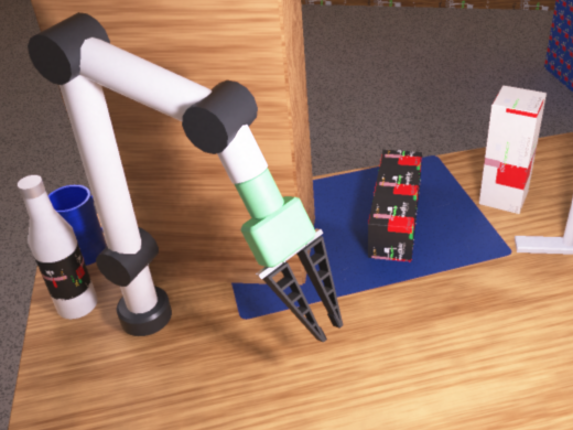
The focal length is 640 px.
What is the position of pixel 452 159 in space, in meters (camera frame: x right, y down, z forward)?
(0.320, -0.107, 1.223)

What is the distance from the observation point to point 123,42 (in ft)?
2.532

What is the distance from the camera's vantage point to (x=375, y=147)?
2.476 metres

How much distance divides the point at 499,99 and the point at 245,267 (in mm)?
477

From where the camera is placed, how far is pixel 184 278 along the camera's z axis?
3.346 feet

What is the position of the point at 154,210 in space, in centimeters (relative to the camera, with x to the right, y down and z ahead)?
(-18.9, -0.8, 93.7)

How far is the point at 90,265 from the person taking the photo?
107.1 centimetres

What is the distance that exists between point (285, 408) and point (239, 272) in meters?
0.239

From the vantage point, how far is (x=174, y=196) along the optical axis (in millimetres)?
916

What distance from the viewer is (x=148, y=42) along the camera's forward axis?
2.517ft

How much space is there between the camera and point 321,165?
240.6 centimetres

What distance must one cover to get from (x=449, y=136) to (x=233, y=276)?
170.8cm

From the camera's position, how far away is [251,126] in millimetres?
823

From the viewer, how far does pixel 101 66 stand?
2.205ft

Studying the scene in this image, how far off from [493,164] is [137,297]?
60.0cm

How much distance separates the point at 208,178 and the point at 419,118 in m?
1.880

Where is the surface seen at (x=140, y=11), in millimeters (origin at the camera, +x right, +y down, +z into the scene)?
(-168, -235, 743)

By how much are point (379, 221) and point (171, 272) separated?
33.3cm
